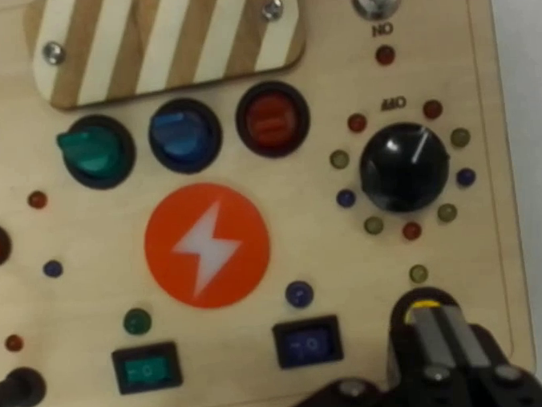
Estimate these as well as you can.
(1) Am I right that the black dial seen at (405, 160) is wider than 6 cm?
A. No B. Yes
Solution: A
